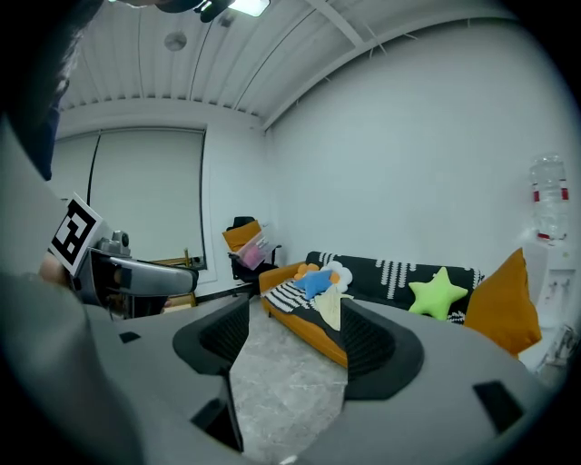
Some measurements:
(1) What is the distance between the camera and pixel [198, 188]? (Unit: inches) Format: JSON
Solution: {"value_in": 64.8}
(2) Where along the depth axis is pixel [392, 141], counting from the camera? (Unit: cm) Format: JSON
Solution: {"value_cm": 81.4}
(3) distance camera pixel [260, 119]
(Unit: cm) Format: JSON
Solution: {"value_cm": 201.8}
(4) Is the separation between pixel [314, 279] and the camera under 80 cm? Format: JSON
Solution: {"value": false}
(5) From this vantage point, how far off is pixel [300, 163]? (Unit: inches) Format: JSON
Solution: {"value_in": 64.9}
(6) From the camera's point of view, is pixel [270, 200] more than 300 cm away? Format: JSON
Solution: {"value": false}
